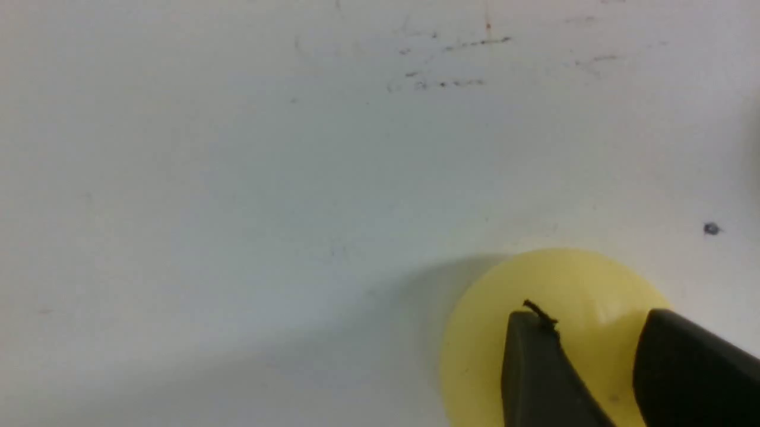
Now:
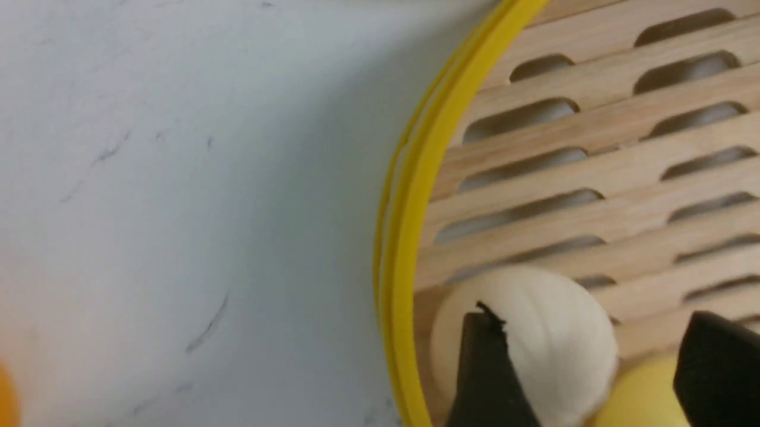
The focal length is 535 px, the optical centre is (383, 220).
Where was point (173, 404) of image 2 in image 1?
out of view
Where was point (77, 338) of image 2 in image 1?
out of view
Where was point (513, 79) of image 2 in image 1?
out of view
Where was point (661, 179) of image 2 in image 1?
out of view
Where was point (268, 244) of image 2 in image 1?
out of view
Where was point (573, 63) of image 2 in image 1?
out of view
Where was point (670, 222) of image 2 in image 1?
out of view
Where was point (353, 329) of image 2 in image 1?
out of view
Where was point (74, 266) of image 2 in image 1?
out of view
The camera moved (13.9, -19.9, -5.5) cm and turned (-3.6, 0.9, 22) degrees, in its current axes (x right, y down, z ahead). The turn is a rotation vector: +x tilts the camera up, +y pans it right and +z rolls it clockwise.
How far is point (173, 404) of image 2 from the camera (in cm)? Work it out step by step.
In image 1: out of view, so can't triangulate
Depth: about 19.5 cm
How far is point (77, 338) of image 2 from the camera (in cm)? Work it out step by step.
In image 1: out of view, so can't triangulate
Depth: about 19.0 cm
